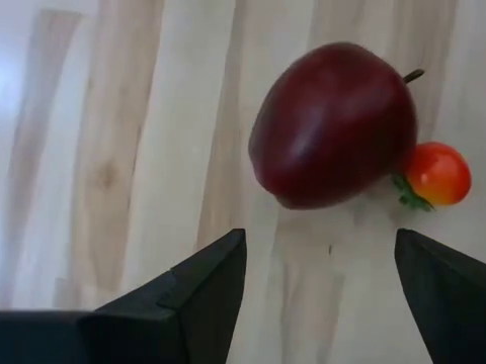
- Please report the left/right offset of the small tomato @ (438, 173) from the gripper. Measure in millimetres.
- 58 mm right.
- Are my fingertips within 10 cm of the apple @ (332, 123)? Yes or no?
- Yes.
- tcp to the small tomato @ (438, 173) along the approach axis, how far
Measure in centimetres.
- Approximately 4.9 cm.
